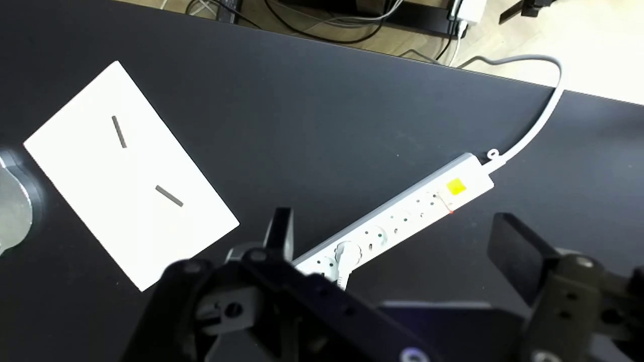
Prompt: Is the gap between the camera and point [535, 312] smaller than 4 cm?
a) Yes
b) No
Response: b

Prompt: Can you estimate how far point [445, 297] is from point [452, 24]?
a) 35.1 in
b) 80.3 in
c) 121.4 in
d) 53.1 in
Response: a

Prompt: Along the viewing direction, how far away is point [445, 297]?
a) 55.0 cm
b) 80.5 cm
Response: a

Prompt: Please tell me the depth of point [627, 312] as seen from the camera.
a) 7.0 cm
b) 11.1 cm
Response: b

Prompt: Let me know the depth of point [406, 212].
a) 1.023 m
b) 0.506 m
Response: b

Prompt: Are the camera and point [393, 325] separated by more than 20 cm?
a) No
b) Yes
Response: a

